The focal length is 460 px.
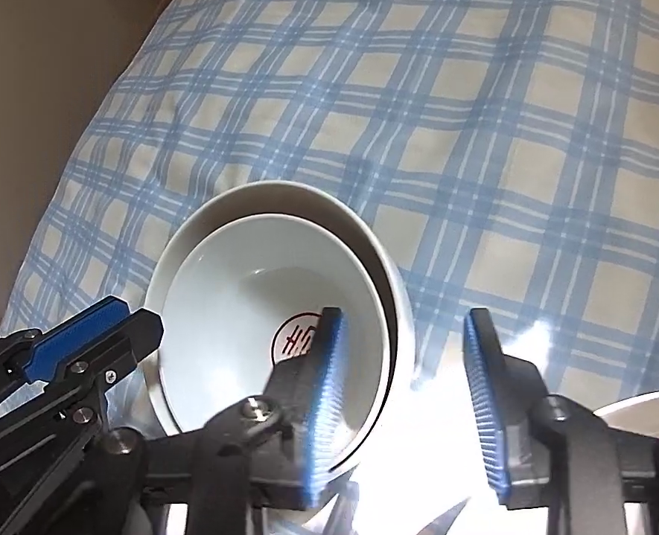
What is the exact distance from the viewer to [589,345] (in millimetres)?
179

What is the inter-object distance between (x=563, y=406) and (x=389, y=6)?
295 mm

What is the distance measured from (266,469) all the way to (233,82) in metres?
0.302

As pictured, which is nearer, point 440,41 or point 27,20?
point 440,41

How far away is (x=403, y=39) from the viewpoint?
0.874 ft

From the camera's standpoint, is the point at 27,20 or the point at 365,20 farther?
the point at 27,20

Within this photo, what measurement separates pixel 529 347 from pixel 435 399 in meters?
0.050

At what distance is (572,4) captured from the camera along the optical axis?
215 millimetres

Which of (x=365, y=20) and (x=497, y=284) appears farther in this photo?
(x=365, y=20)

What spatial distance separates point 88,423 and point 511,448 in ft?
0.387

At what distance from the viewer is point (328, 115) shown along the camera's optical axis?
0.269 meters

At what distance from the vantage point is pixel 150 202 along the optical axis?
321 millimetres

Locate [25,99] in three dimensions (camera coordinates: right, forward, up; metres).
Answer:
(-0.774, 0.902, 0.371)

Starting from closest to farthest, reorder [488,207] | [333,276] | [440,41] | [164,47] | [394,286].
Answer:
[394,286], [333,276], [488,207], [440,41], [164,47]

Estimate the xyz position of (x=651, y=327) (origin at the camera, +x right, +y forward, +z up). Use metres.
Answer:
(0.142, 0.169, -0.032)

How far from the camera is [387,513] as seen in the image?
20.3 centimetres

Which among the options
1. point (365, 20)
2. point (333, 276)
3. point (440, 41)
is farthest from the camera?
point (365, 20)

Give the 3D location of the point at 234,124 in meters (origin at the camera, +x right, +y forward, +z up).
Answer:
(-0.067, 0.300, 0.095)

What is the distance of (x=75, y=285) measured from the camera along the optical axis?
0.344 metres

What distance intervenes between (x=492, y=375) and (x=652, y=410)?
0.329 feet

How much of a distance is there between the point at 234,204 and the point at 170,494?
0.152m

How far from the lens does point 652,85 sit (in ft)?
0.629

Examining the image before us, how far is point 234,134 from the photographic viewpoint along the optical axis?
0.296 metres
